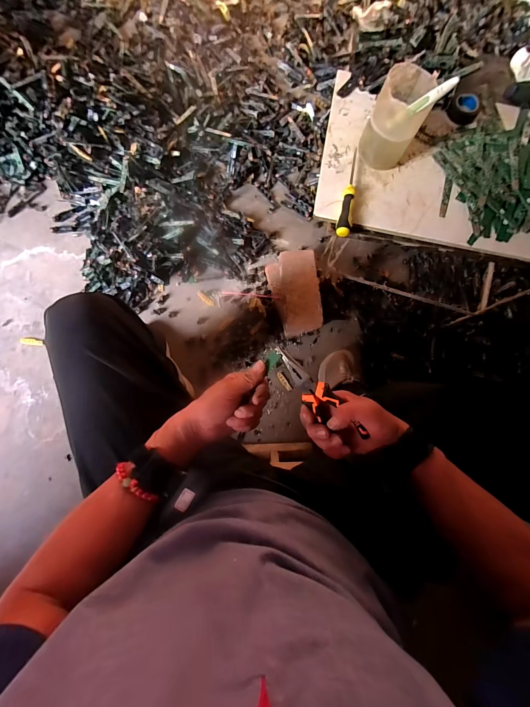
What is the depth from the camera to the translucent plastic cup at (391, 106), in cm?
46.6
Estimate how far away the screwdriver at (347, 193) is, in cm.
48.7
